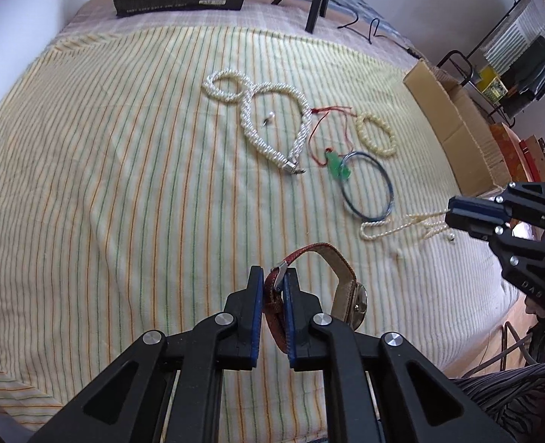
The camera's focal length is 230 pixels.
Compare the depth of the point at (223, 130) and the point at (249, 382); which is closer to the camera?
The point at (249, 382).

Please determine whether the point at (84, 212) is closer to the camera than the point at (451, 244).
Yes.

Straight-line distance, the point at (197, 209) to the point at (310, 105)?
16.3 centimetres.

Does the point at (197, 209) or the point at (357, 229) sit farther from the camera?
The point at (357, 229).

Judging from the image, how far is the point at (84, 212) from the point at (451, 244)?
37.5 centimetres.

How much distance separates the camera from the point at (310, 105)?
22.5 centimetres.

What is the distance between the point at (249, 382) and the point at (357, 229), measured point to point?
14.9 centimetres.

